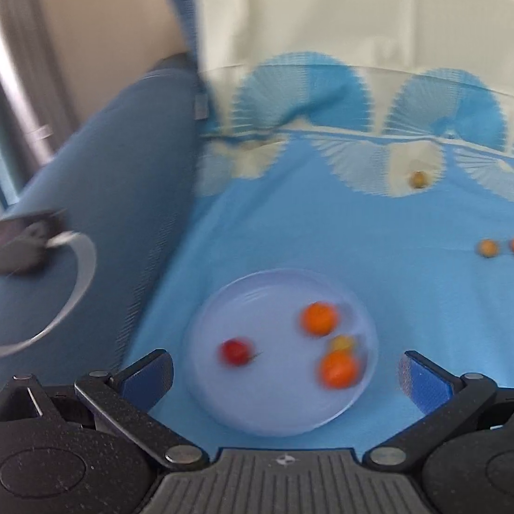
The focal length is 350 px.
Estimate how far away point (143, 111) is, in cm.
46.6
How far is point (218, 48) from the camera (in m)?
0.51
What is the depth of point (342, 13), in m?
0.47
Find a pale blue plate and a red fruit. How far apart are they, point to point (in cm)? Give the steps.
Pale blue plate: pixel (251, 406), depth ≈ 32.1 cm
Red fruit: pixel (236, 351), depth ≈ 34.1 cm
Offset across the image ≈ 5.4 cm
Depth offset = 34.1 - 32.1 = 2.0 cm
Straight-line distance = √(offset across the image² + depth offset²) = √(5.4² + 2.0²) = 5.8 cm
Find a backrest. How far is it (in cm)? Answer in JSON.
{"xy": [391, 51], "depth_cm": 50.8}
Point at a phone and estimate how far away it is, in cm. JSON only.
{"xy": [4, 245], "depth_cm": 25.3}
